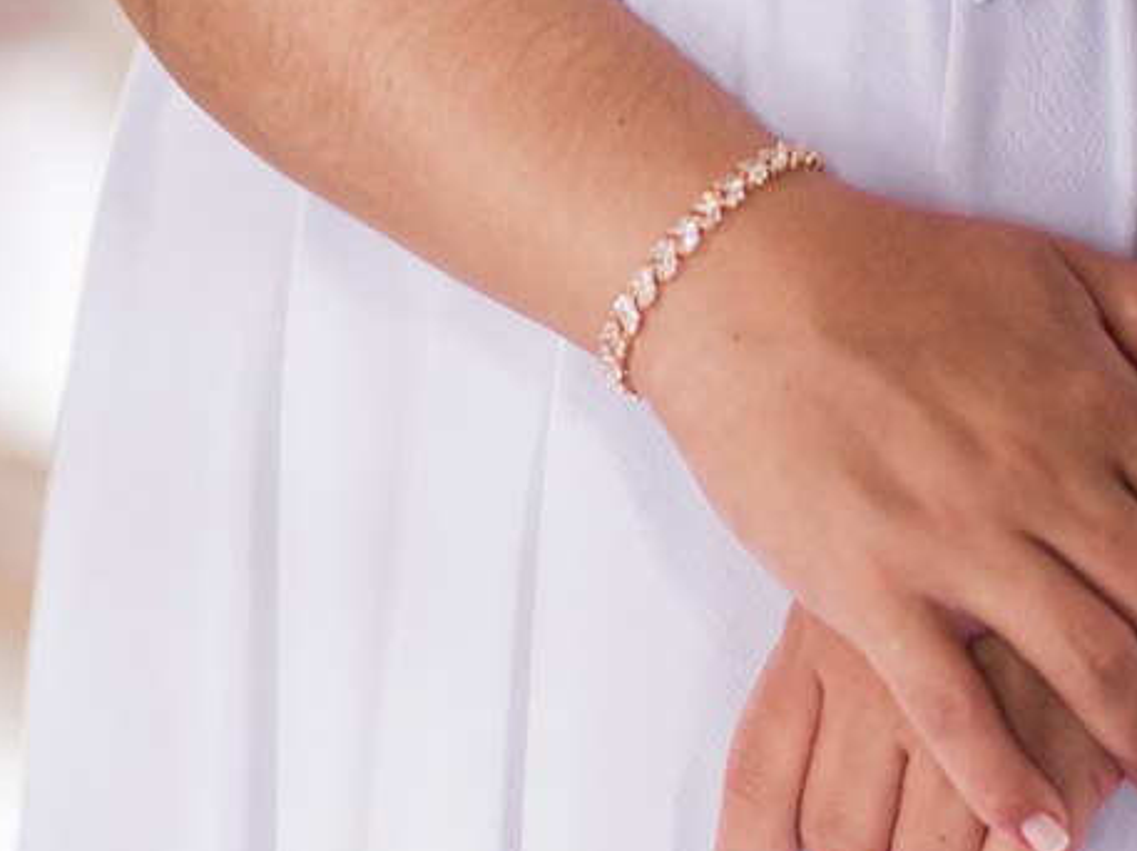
the crystal bracelet @ x=685, y=250 distance from lens:
4.1 ft.
measured depth of point x=722, y=33:
4.2 ft.
sensor-to-point x=914, y=829 distance:
4.1 ft.
